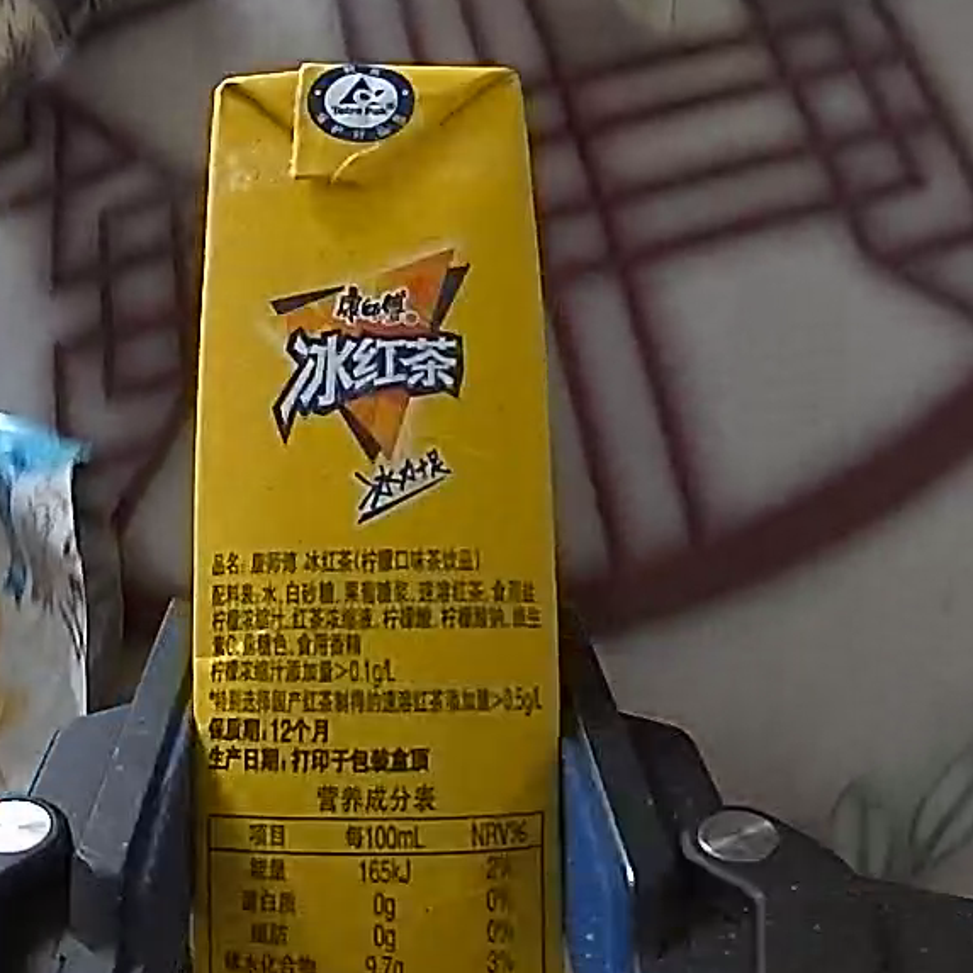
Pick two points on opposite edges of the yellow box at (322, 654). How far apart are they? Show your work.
Real size: about 3.5 cm
Edges: (196, 654), (556, 654)
Apparent size = 556 - 196 = 360 px
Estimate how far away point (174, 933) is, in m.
0.08
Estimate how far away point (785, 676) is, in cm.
16.2
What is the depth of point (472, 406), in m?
0.10
